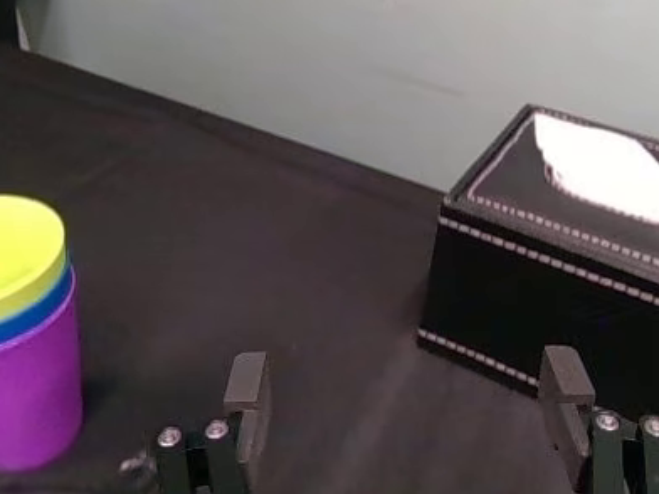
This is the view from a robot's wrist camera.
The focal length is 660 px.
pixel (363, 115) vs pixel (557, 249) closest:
Pixel (557, 249)
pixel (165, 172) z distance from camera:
48 cm
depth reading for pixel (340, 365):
35 cm
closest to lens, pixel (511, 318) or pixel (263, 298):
Pixel (511, 318)
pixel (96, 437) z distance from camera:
31 cm
